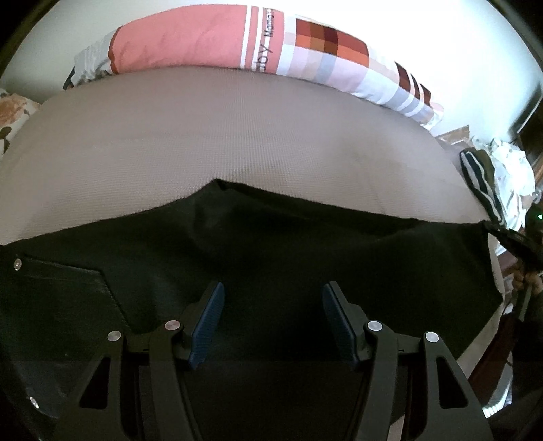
Q: Distance from camera: which is greater, pixel <379, 102> or pixel <254, 134>?
A: I think pixel <379, 102>.
Q: Camera-to-pixel <244, 136> range, in metres?
A: The camera is 0.227 m from pixel <244, 136>.
Q: Camera-to-pixel <192, 278> range, in metres?
A: Estimated at 0.125 m.
Q: Distance of pixel <413, 196> from the lens, in metres?
A: Its depth is about 0.265 m.
